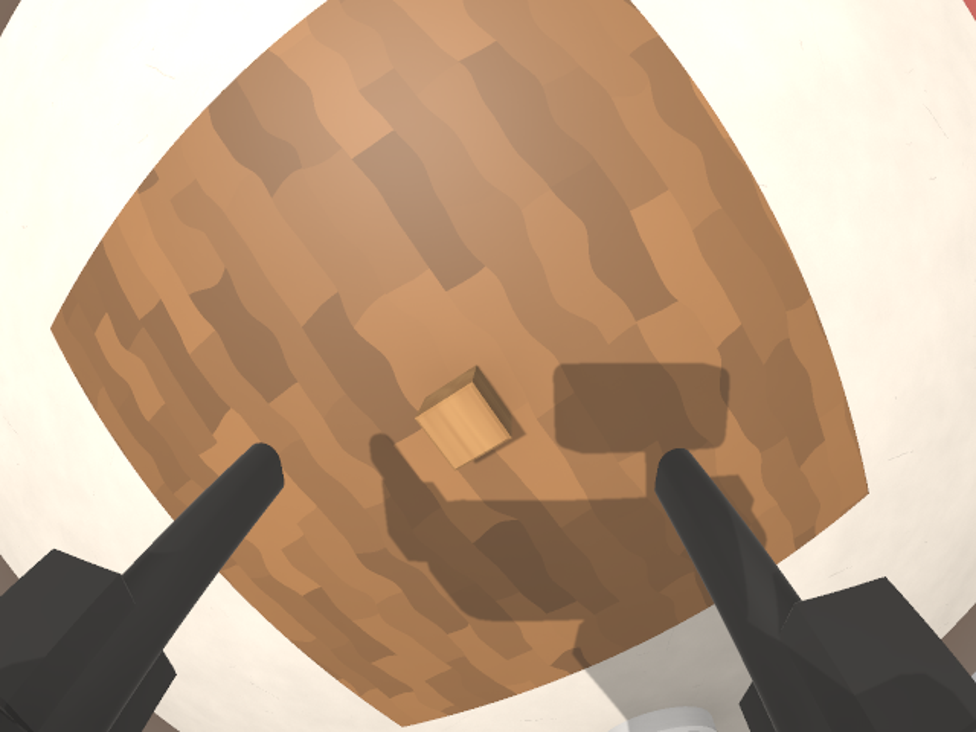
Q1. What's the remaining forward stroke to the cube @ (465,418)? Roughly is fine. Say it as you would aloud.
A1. Forty-one millimetres.

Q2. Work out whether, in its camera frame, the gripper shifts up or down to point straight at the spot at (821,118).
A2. Up.

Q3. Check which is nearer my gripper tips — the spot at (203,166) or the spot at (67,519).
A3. The spot at (203,166).

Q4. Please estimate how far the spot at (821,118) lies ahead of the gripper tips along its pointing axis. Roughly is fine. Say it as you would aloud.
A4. Sixty-five millimetres.

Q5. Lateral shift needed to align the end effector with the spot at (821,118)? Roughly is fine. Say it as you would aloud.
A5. Right by one hundred forty-nine millimetres.

